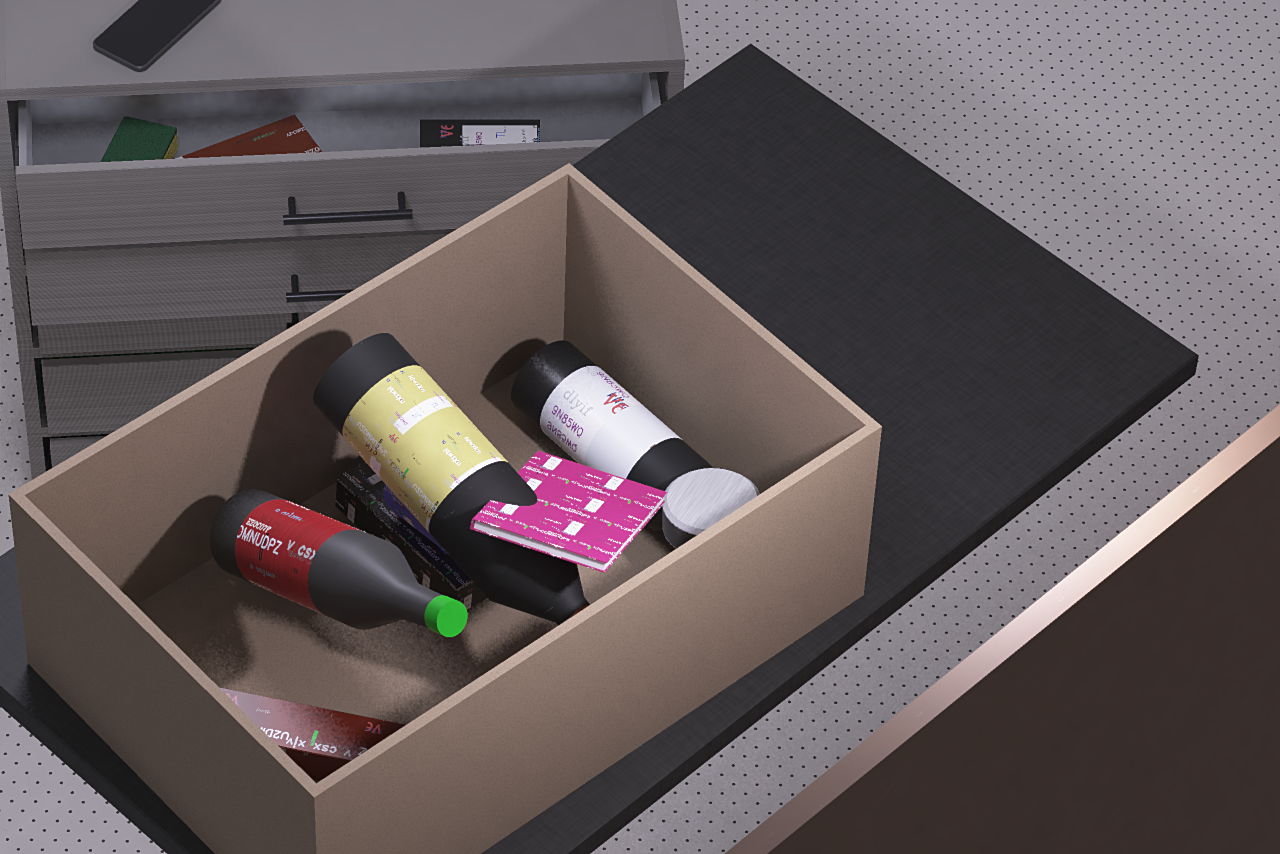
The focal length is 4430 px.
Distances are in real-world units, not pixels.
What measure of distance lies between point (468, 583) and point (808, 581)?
290 millimetres

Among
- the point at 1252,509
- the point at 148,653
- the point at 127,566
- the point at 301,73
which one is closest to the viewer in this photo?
the point at 1252,509

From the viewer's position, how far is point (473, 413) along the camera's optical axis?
397.0 cm

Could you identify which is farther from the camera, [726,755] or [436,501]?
[726,755]

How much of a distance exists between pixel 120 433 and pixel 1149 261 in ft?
6.836

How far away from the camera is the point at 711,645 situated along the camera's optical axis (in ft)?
12.171

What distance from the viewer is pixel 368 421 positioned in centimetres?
367.7

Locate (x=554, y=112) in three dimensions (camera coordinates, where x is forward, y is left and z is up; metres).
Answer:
(4.795, 0.092, 0.340)

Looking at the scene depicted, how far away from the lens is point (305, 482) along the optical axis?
3878 millimetres

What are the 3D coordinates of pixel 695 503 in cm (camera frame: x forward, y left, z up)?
(377.2, -4.7, -6.5)

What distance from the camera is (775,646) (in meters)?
3.791

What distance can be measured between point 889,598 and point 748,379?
231mm

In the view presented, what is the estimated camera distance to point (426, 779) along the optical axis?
3.514 m

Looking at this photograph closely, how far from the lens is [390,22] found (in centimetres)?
469.3

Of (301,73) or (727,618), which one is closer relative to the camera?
(727,618)

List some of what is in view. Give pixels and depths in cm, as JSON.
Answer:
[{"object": "bottle", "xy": [442, 473], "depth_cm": 364.6}]

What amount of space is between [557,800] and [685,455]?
34.5 centimetres

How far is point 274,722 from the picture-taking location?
3.684 meters
